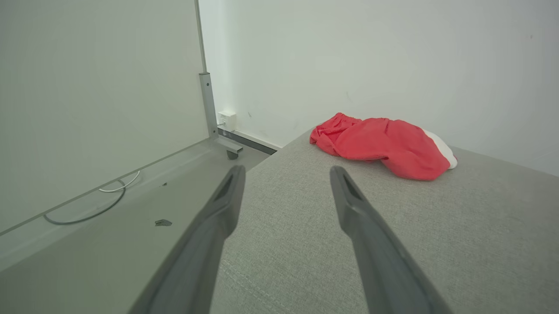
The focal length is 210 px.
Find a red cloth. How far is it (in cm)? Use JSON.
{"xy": [373, 138], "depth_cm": 37.9}
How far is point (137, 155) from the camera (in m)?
0.796
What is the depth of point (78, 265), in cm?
54.7
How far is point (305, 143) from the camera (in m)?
0.462
